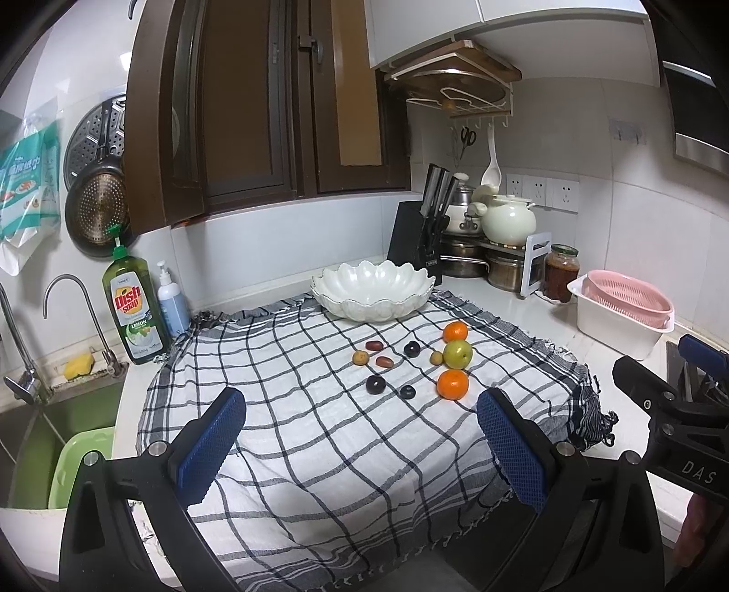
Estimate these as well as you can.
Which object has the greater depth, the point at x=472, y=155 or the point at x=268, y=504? point at x=472, y=155
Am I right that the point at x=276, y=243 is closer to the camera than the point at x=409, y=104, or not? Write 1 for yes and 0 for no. 1
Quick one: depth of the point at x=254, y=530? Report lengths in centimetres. 19.4
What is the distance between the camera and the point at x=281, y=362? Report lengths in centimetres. 47.2
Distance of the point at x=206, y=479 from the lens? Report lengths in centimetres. 7.0
